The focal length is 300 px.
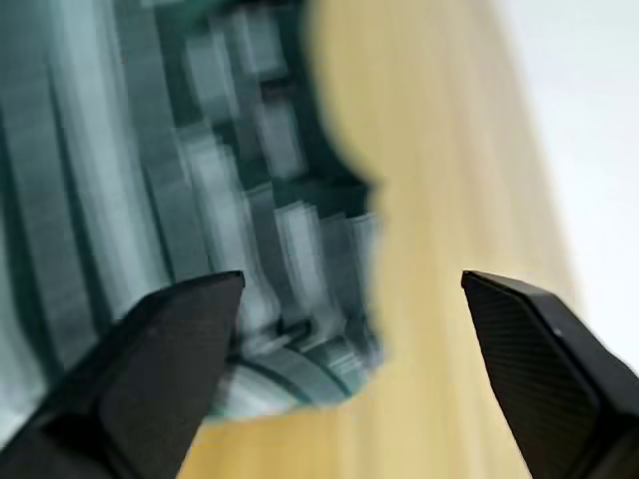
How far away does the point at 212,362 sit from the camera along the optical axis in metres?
0.081

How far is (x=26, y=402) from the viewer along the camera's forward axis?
9.9 cm

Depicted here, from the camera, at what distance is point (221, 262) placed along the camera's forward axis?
153mm

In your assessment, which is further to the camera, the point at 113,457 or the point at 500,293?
the point at 500,293

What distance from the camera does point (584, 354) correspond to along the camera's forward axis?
55 mm

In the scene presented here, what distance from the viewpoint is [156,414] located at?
0.199ft

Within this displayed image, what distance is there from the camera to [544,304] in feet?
0.216

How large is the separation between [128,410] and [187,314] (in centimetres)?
2.1

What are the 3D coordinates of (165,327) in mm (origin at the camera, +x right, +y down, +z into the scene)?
(-33, 15, 62)

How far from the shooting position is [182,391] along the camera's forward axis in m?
0.068

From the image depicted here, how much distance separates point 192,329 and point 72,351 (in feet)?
0.240

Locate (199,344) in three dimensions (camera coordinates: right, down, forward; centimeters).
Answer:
(-3.1, 2.2, 7.4)

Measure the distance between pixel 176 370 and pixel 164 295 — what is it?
0.016 m

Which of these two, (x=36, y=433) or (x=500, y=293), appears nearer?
(x=36, y=433)

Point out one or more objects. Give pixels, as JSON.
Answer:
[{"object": "striped cloth", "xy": [150, 181]}]

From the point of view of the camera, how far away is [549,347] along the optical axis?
0.058 m
